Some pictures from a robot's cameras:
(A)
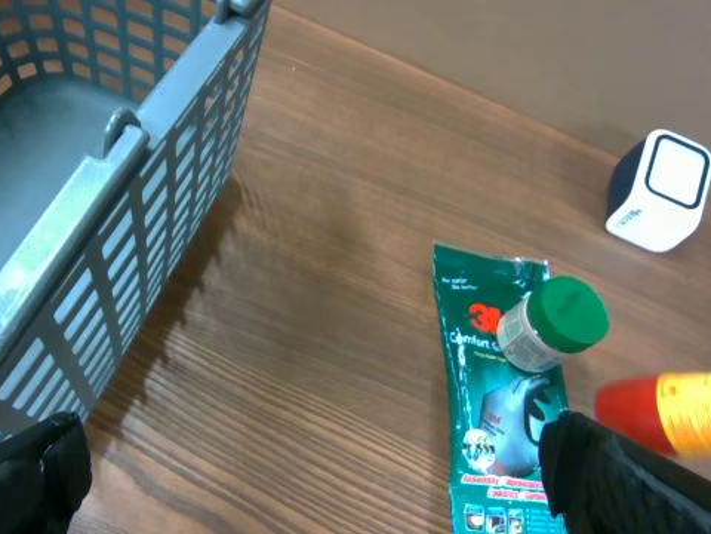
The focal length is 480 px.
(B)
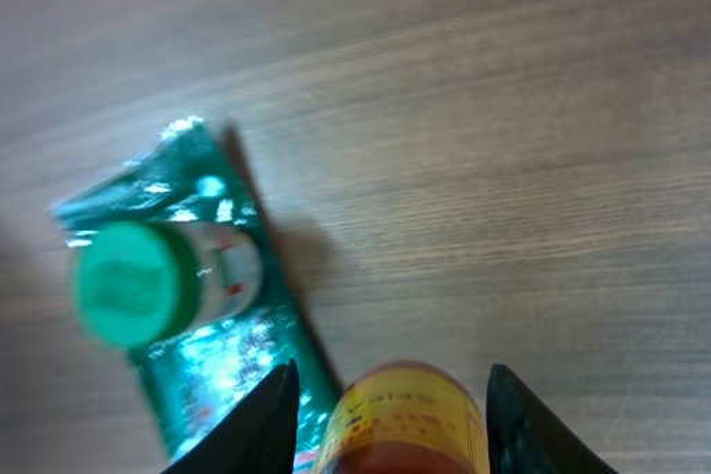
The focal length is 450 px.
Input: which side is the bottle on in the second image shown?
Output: left
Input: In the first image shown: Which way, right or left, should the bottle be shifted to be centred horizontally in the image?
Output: left
